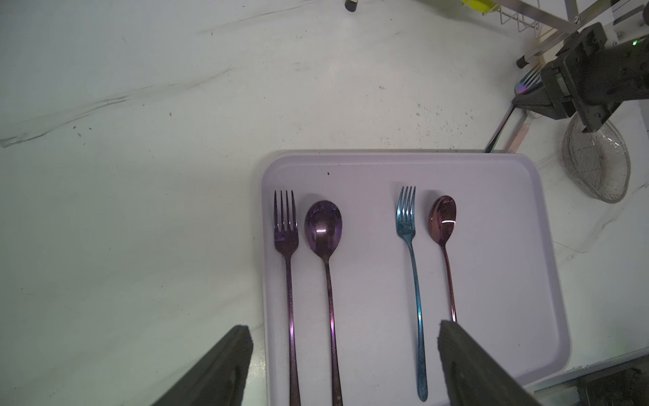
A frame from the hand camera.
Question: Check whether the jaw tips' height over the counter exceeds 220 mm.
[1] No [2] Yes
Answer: [1]

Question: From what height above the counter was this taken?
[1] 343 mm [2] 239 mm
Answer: [2]

